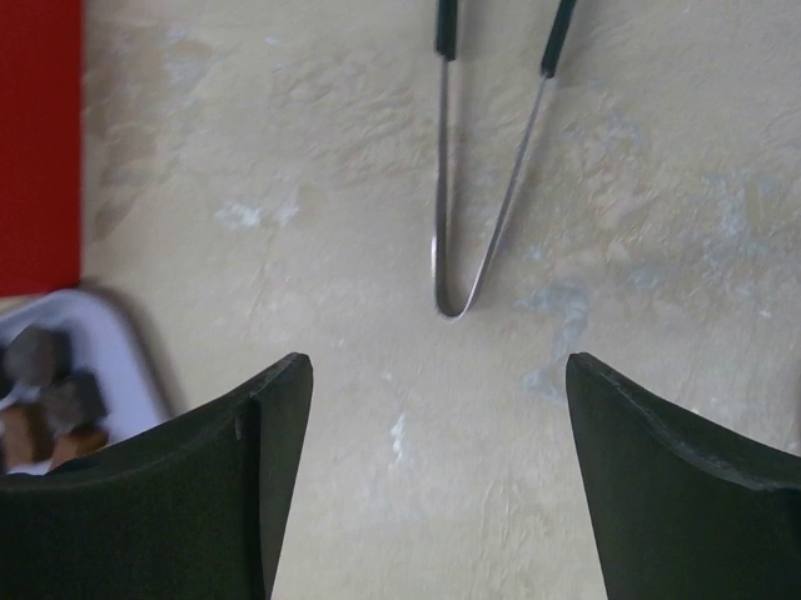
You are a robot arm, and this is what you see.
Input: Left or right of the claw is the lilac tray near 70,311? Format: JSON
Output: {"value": "left"}
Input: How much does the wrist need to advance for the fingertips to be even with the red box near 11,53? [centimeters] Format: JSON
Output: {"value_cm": 15.6}
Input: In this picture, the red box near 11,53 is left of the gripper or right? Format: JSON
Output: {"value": "left"}
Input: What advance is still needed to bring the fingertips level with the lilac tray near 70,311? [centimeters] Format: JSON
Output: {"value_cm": 9.8}
